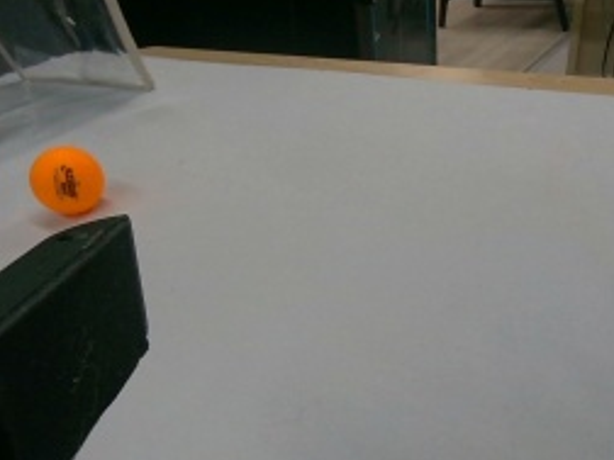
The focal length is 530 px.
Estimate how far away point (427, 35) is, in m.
2.33
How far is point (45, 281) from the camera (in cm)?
6.8
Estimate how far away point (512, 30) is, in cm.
323.8
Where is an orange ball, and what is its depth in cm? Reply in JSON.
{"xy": [67, 176], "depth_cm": 30.1}
